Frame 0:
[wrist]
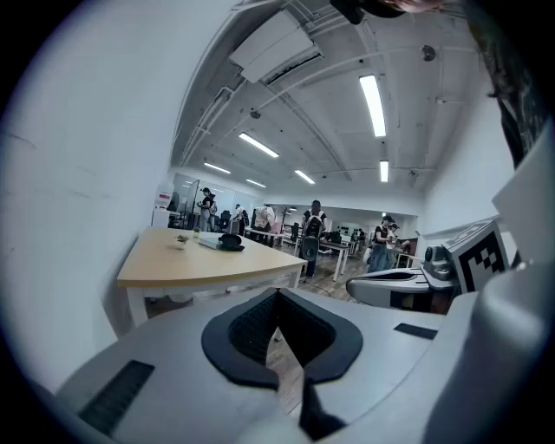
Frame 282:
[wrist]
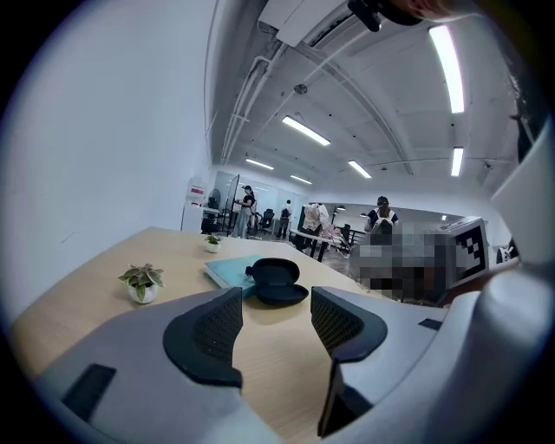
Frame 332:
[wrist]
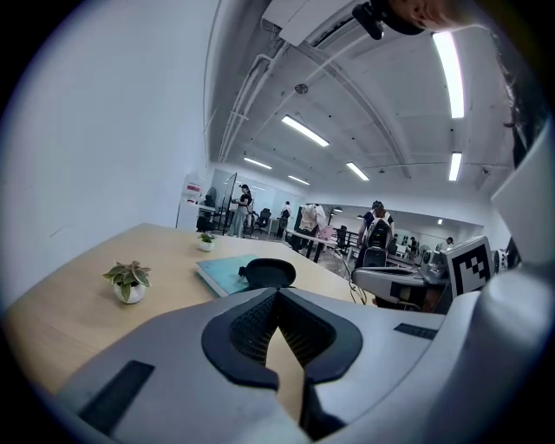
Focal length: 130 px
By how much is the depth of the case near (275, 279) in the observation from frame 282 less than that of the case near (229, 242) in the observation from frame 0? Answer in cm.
51 centimetres
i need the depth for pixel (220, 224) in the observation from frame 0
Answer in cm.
about 538 centimetres
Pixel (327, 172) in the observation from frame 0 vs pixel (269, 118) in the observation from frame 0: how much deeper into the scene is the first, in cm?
about 184 centimetres
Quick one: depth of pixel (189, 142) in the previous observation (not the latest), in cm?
about 123 centimetres
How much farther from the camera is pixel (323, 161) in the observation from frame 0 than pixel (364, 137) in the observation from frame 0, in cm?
about 187 centimetres
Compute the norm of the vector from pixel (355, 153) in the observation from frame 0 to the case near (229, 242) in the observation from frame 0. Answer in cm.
about 421 centimetres
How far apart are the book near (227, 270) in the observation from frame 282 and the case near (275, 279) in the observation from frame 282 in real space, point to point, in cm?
about 14 centimetres
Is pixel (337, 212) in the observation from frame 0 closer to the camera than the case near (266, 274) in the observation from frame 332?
no
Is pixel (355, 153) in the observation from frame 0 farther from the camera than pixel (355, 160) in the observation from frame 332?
no
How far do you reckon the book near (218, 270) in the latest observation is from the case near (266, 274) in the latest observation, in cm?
about 14 centimetres
